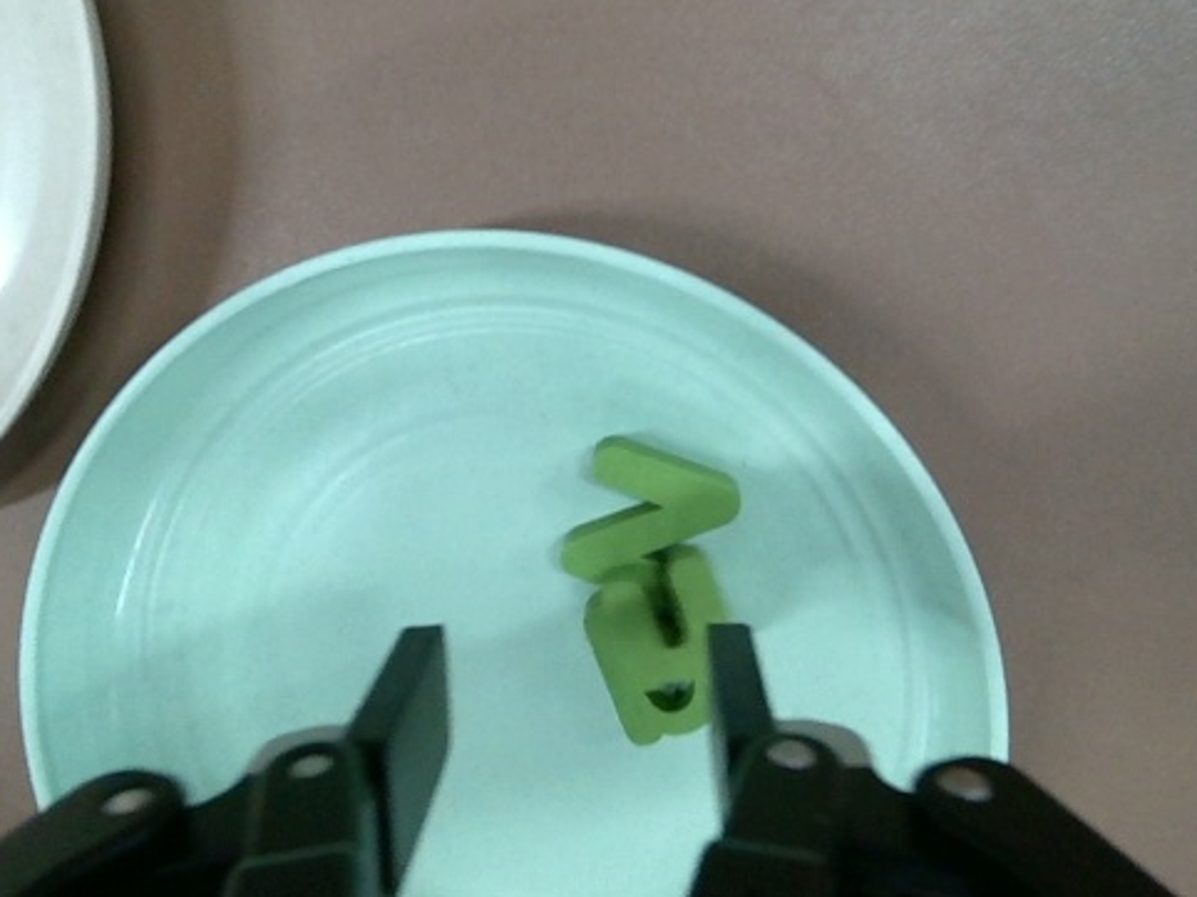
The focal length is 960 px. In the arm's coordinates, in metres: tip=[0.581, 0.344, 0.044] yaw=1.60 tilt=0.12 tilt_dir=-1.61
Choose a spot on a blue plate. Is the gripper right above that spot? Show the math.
Blue plate: at (343, 463)
Going straight down, the gripper lands at: (610, 577)
Gap right in the picture ≈ -0.061 m
Gap up in the picture ≈ 0.023 m
Picture right, in the arm's axes = (cos(yaw), sin(yaw)) = (cos(1.60), sin(1.60)) = (-0.029, 1.000)
Picture up, in the arm's axes = (-sin(yaw), cos(yaw)) = (-1.000, -0.029)
Move = gap right × picture right + gap up × picture up = -0.061 × (-0.029, 1.000) + 0.023 × (-1.000, -0.029) = (-0.021, -0.062) m
New position = tip + move = (0.581, 0.344) + (-0.021, -0.062) = (0.560, 0.282) m
Length of the move = √((-0.021)² + (-0.062)²) = 0.065 m
Lined up (within 0.02 m)? 0.065 ≥ 0.02, so no
